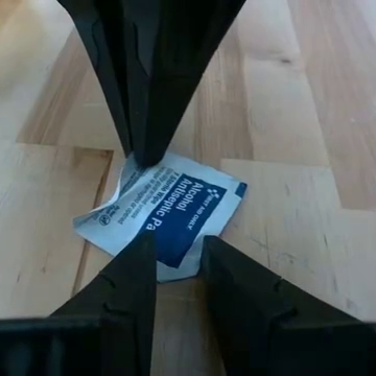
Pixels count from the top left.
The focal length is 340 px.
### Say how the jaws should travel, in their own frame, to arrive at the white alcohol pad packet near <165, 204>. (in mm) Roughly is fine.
6 mm to the left, 15 mm up and 2 mm forward in the gripper frame.

